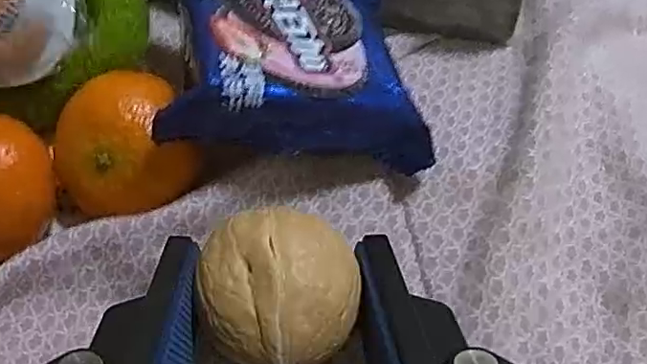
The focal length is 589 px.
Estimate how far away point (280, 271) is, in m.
0.099
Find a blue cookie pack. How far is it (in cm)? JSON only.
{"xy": [291, 63], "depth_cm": 13.7}
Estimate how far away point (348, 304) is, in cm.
10.1
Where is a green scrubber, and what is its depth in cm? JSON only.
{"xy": [104, 16], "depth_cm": 16.6}
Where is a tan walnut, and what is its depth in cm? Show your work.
Location: (277, 291)
Edges: (201, 307), (360, 276)
Apparent size = √((360 − 201)² + (307 − 276)²) = 162 px
True size ≈ 2.9 cm
Distance = focal length × true size / apparent size = 589 × 2.9 / 162 = 10.5 cm
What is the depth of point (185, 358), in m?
0.097
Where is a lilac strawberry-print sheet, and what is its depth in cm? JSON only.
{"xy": [620, 102], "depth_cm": 15.7}
